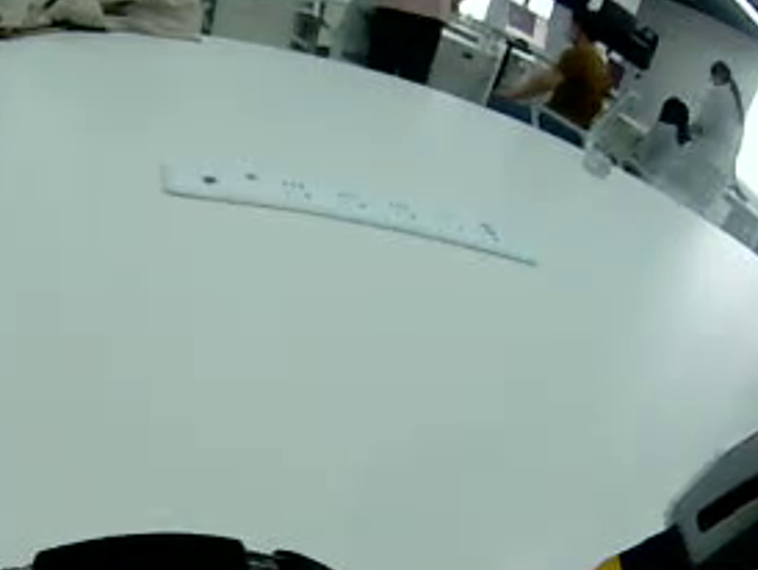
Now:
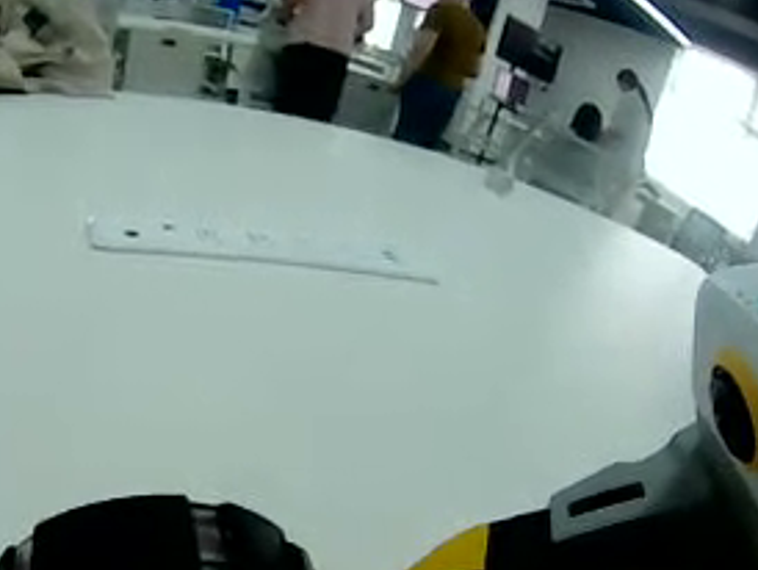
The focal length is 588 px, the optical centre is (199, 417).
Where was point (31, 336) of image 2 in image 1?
[88, 288]
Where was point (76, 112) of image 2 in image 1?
[159, 53]
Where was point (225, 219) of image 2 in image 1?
[313, 175]
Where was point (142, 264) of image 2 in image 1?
[221, 213]
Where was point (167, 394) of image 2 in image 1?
[236, 366]
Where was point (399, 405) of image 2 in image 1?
[492, 401]
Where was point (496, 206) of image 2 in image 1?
[593, 189]
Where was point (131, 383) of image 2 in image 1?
[196, 350]
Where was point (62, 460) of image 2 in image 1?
[108, 436]
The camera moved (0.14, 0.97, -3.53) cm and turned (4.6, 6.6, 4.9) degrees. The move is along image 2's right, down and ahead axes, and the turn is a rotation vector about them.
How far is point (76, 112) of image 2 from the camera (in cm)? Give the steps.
In image 1: (159, 53)
Lens distortion: too large to triangulate
Depth by eye ≈ 69.8 cm
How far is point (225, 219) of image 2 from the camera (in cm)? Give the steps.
In image 1: (313, 175)
Lens distortion: too large to triangulate
Depth by eye ≈ 47.7 cm
